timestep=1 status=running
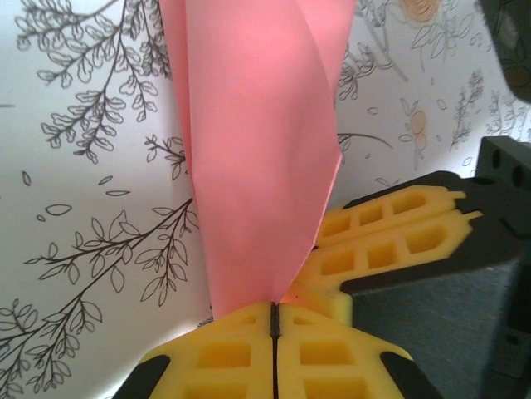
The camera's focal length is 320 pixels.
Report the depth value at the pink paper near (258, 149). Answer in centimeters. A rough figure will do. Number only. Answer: 11
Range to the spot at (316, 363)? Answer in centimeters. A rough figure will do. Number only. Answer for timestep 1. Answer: 7
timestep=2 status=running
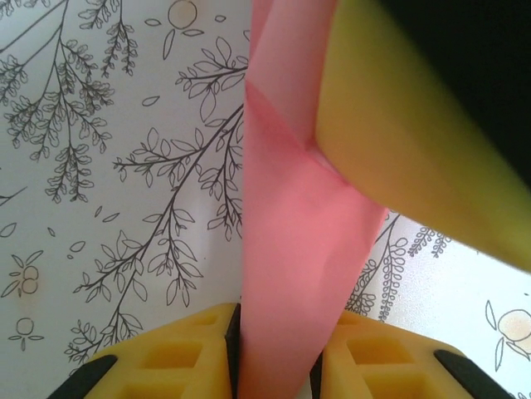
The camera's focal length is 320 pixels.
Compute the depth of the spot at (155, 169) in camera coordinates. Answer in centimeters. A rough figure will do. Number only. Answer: 10
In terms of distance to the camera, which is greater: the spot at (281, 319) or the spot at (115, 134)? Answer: spot at (115, 134)
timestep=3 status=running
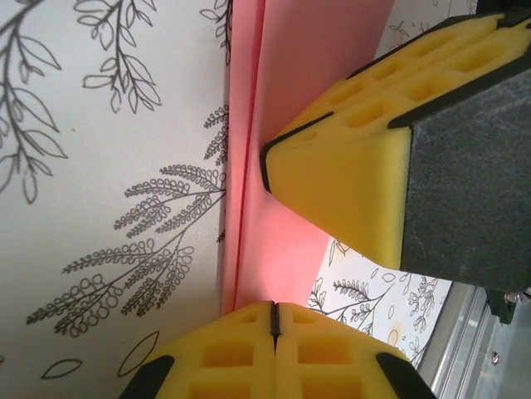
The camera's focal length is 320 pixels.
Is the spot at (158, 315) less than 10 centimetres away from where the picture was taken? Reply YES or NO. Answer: YES
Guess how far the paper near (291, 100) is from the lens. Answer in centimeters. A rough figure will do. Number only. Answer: 10
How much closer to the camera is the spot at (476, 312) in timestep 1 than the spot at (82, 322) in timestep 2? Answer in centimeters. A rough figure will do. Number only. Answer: 3
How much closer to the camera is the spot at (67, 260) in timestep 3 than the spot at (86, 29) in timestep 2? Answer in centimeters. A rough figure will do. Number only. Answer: 4
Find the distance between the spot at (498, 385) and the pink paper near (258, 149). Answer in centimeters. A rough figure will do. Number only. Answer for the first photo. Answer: 9
